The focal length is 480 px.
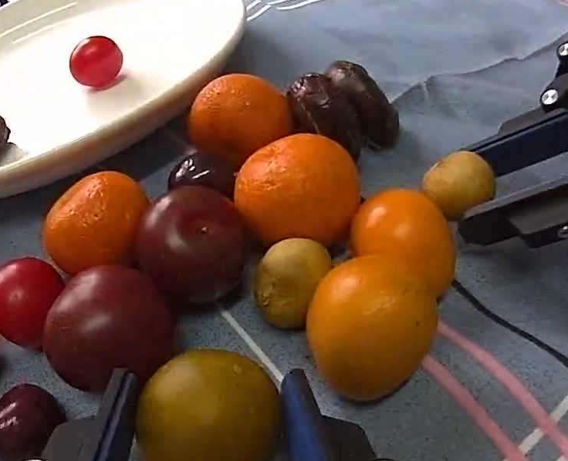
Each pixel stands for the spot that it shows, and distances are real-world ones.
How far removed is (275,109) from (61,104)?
140 mm

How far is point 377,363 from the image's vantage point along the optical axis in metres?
0.119

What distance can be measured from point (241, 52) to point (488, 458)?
0.252 m

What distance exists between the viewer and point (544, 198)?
13.7 cm

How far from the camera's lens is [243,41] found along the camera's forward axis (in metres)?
0.289

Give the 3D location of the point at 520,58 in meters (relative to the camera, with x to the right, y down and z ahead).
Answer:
(0.158, -0.113, 0.270)

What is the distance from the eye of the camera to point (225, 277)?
145 mm

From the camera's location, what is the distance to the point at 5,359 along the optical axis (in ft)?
0.480

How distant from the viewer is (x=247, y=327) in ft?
0.510

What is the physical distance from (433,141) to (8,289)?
192 millimetres

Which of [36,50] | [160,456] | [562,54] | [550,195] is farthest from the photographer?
[36,50]

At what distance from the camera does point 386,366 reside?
0.119 metres

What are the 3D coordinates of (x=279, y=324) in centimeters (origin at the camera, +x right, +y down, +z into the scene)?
(-0.1, 2.9, 14.7)

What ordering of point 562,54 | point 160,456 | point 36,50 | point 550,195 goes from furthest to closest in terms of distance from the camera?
point 36,50 → point 562,54 → point 550,195 → point 160,456

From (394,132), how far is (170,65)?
0.451 feet

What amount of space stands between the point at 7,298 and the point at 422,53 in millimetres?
260

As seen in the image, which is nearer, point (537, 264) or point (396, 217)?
point (396, 217)

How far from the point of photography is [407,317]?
0.121 m

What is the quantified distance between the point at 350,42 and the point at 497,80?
93 mm

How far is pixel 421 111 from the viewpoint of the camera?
0.232m

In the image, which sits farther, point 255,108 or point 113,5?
point 113,5

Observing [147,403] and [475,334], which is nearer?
[147,403]

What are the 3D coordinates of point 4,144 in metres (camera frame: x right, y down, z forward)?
(-0.143, -0.048, 0.214)
